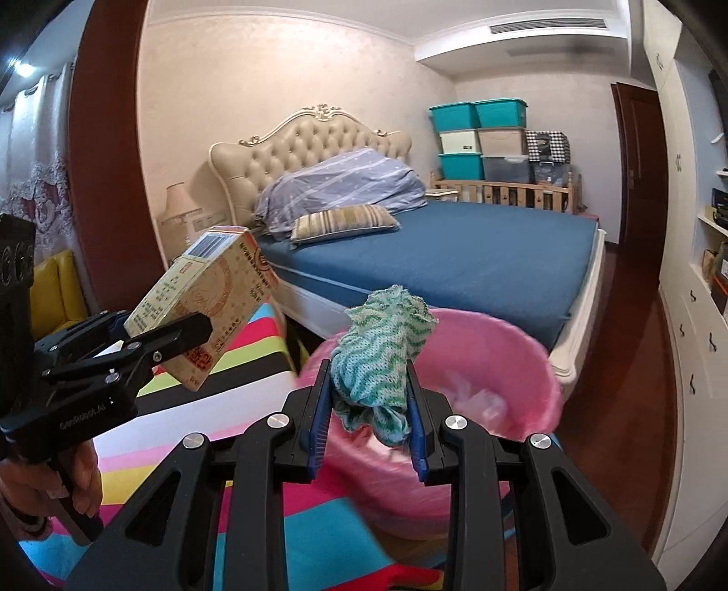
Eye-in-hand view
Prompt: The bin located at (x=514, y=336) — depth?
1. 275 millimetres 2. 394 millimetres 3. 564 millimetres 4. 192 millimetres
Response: 1. 275 millimetres

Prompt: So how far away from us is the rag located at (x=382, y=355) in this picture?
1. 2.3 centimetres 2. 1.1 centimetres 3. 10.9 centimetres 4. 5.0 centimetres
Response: 3. 10.9 centimetres

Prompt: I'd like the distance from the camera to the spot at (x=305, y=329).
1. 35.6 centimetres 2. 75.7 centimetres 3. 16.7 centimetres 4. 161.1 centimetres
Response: 4. 161.1 centimetres

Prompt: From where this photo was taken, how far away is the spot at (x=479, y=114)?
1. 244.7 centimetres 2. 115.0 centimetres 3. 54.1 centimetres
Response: 1. 244.7 centimetres

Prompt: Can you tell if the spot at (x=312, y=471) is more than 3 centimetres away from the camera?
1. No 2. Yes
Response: 2. Yes

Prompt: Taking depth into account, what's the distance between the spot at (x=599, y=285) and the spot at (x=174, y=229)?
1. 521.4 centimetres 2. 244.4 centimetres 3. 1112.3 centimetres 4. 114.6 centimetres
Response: 2. 244.4 centimetres

